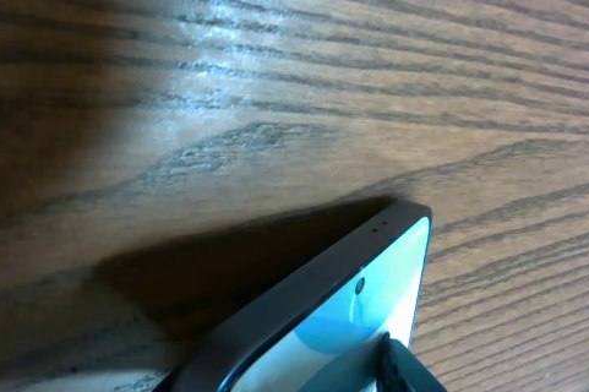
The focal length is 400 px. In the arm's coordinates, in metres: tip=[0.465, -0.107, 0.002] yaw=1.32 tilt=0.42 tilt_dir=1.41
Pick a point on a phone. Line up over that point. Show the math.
Phone: at (272, 384)
Going straight down, the gripper lands at: (287, 362)
Offset right in the image ~ -0.011 m
Offset up in the image ~ 0.015 m, after correcting for the viewing angle (in raw pixels, the point is below the landing spot)
Image right, in the arm's axes = (cos(yaw), sin(yaw)) = (cos(1.32), sin(1.32)) = (0.248, 0.969)
Image up, in the arm's axes = (-sin(yaw), cos(yaw)) = (-0.969, 0.248)
Move = offset right * image right + offset up * image up = -0.011 * (0.248, 0.969) + 0.015 * (-0.969, 0.248) = (-0.017, -0.007) m
Goal = tip + move = (0.465, -0.107) + (-0.017, -0.007) = (0.448, -0.114) m
Length of the move = sqrt((-0.017)**2 + (-0.007)**2) = 0.018 m
Lined up before the move (within 0.02 m)? 0.018 < 0.02, so yes
